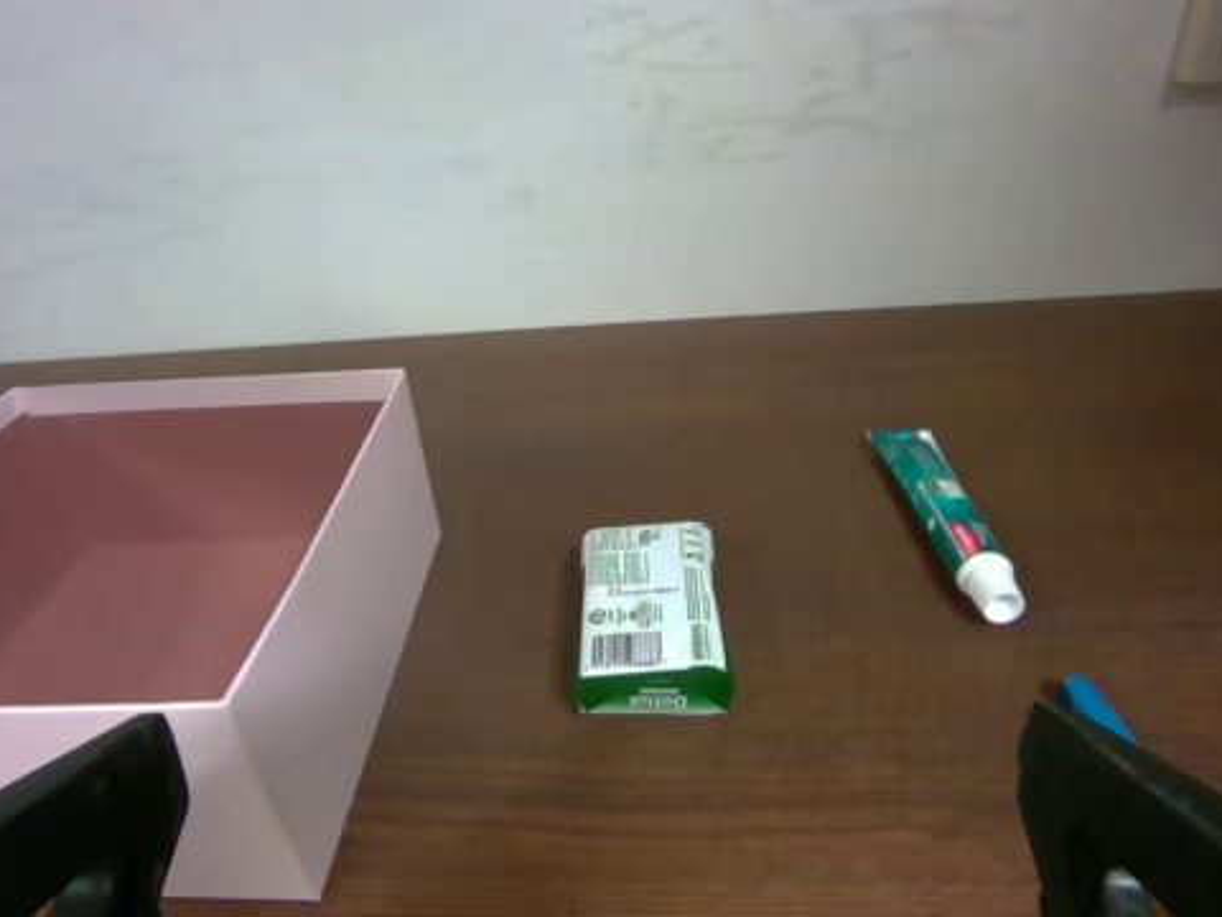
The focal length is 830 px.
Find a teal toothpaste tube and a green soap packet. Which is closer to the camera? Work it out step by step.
Teal toothpaste tube: at (910, 454), depth ≈ 41.2 cm
Green soap packet: at (655, 671), depth ≈ 29.0 cm
Depths: 29.0 < 41.2
Closer: green soap packet
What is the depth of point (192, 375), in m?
0.620
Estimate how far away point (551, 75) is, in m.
0.533
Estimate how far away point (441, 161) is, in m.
0.568
